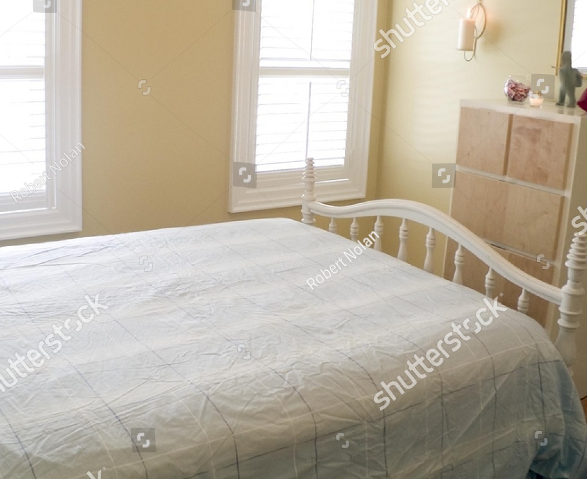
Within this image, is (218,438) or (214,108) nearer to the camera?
(218,438)

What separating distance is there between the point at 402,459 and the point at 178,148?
2.42 metres

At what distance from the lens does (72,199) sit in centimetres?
365

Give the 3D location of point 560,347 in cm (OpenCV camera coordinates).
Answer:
(82, 33, 240)

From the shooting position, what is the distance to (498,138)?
350 cm

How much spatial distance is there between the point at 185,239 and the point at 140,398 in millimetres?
1291

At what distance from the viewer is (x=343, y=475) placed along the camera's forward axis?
6.06 feet

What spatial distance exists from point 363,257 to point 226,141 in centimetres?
152

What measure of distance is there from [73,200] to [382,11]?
2269mm

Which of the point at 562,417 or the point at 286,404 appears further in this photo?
the point at 562,417

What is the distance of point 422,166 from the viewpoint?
4.61 m

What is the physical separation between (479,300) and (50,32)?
7.50 feet

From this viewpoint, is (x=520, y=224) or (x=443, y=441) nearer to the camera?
(x=443, y=441)

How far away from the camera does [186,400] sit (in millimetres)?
1756

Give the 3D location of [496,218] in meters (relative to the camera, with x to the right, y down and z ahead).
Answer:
(0.93, -0.10, 3.55)

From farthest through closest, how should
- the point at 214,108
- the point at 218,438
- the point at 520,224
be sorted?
the point at 214,108
the point at 520,224
the point at 218,438

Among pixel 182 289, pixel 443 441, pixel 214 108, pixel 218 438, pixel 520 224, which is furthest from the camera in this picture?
pixel 214 108

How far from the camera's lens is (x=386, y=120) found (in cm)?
481

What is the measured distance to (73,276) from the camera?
251 cm

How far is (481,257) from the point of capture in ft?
8.71

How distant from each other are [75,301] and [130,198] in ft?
5.32

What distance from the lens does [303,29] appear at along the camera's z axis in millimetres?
4304

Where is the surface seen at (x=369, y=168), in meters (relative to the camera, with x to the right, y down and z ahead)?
(0.48, -0.45, 4.85)
